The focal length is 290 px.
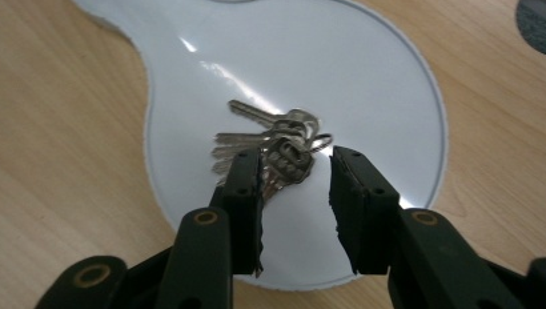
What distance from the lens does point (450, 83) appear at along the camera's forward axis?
0.18 metres

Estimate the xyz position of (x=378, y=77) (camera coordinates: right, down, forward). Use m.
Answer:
(0.061, -0.044, 0.167)

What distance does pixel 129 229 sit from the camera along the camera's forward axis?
17.3cm

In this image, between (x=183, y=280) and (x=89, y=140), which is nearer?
(x=183, y=280)

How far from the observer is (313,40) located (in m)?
0.17

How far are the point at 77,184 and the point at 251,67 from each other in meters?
0.13

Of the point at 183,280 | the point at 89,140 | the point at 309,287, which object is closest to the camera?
the point at 183,280

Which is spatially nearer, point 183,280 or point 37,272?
point 183,280

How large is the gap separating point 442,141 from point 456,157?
19 mm

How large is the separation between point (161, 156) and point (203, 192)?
0.102ft

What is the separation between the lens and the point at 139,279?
6.1 cm

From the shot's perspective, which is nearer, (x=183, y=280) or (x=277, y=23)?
(x=183, y=280)

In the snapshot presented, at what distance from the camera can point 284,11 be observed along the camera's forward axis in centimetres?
17.1

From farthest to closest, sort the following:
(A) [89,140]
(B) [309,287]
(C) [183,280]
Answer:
1. (A) [89,140]
2. (B) [309,287]
3. (C) [183,280]

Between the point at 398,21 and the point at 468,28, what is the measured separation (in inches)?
1.69

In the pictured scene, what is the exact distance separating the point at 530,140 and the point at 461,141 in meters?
0.04

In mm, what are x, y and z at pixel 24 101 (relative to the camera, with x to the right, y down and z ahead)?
(-156, -33, 180)

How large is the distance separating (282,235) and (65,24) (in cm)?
18.9

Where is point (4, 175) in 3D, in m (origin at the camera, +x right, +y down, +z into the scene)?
(-0.165, 0.013, 0.177)

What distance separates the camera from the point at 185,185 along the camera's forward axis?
162mm

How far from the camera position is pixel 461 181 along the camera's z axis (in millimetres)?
172

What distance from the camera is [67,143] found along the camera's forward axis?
6.98 inches

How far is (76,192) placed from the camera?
17.5 cm
